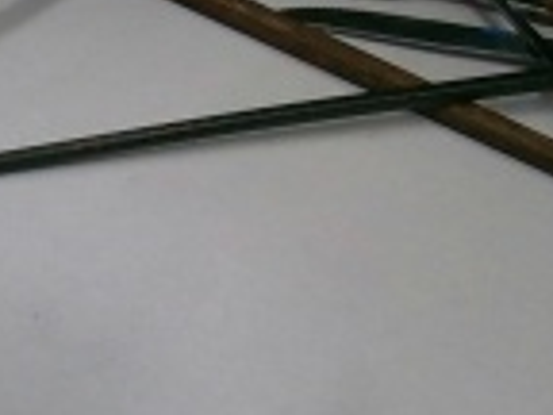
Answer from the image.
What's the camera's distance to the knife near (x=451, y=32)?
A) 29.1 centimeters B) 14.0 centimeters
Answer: A
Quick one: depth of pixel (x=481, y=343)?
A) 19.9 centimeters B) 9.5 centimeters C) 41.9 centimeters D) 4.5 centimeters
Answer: A
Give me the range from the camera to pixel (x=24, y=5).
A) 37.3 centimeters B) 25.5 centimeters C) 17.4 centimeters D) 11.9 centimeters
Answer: B
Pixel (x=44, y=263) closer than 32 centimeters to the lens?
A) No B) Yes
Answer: B
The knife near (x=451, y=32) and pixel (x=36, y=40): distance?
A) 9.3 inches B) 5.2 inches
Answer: B
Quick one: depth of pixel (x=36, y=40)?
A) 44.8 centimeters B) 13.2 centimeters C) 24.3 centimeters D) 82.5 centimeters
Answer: C
